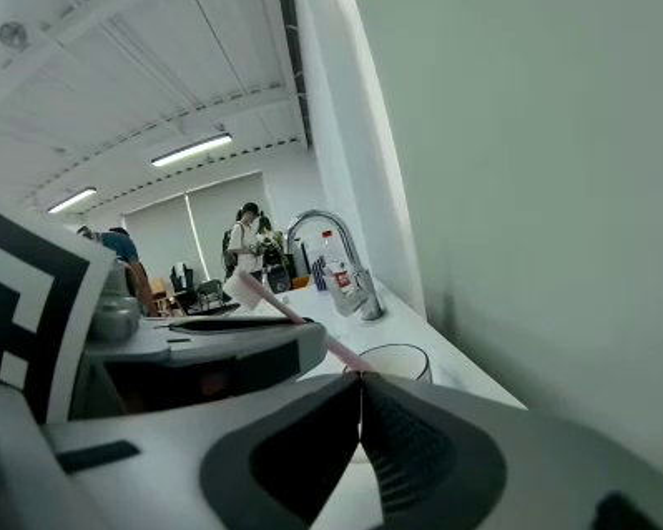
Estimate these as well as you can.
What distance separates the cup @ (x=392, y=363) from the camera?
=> It's 23.0 centimeters away.
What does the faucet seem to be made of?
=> It seems to be made of shiny, chrome-like metal.
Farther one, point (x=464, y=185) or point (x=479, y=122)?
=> Point (x=464, y=185) is deeper.
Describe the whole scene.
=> A gripper with dark fingers is in the foreground, with a pale pink stick-like item with a white end and a clear cup just beyond its tips. Behind them, a curved faucet and a bottle with a red cap stand on a white counter beside a plain wall. Further back, people stand in a bright room with a white ceiling, long lights and large window shades.
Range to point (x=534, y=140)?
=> About 24.8 centimeters.
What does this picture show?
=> It shows a gripper's view along a white counter with a faucet and a clear cup, with people in a bright room behind.
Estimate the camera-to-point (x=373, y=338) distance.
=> I'd estimate 44.8 centimeters.
